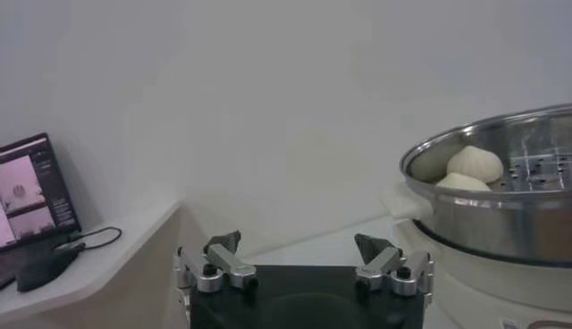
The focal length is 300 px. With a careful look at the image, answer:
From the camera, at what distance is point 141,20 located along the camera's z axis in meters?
0.649

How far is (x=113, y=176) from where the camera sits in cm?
73.3

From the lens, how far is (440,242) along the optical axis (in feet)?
1.126

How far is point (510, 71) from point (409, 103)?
8.87 inches

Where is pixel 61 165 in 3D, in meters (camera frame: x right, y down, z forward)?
(-0.566, 0.000, 0.728)

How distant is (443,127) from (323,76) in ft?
1.006

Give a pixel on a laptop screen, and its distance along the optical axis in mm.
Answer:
[35, 189], 699 mm

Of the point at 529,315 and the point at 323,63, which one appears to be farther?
the point at 323,63

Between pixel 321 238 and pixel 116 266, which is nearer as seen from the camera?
pixel 116 266

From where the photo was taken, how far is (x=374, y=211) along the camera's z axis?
0.738m

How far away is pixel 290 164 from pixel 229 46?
302 mm

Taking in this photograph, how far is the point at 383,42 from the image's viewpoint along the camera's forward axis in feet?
2.122

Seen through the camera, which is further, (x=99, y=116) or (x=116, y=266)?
(x=99, y=116)

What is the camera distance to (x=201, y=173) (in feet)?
2.382

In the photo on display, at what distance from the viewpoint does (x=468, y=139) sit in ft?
1.537

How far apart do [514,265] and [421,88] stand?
48.1cm

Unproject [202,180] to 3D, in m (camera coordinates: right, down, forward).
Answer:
(-0.211, 0.036, 0.730)

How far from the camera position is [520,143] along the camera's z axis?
0.444 metres
